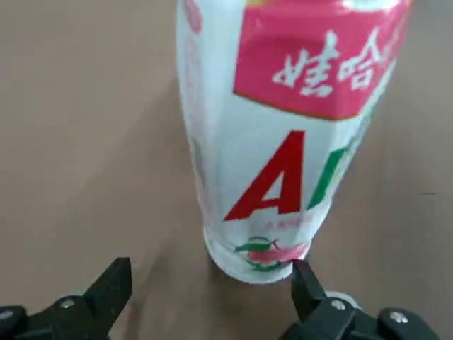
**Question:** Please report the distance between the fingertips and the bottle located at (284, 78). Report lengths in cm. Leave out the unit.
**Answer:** 12.1

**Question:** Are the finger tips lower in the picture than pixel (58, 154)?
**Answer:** yes

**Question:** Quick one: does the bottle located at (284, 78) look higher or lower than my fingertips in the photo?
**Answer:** higher

